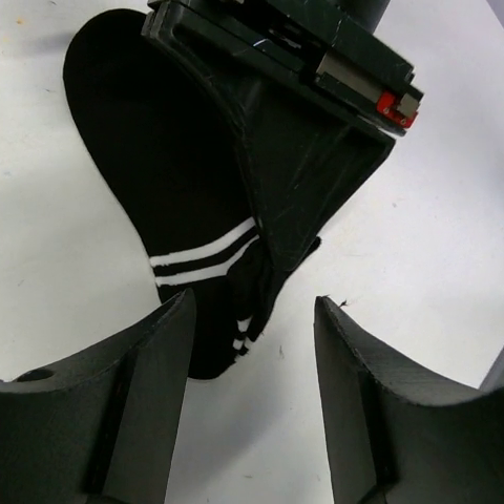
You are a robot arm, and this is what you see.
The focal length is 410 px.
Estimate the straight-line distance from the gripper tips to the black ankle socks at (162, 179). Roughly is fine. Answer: approx 4 inches
